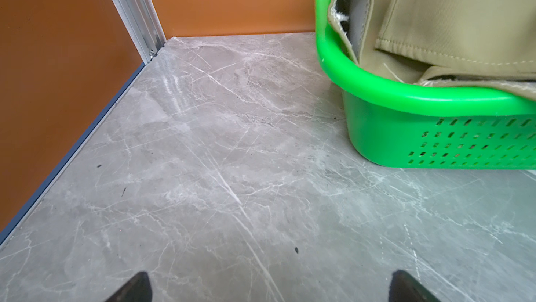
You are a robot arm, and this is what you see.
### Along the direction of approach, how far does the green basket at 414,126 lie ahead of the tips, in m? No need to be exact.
0.08 m

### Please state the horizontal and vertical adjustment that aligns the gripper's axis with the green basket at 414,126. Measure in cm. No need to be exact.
9 cm to the right, then 3 cm up

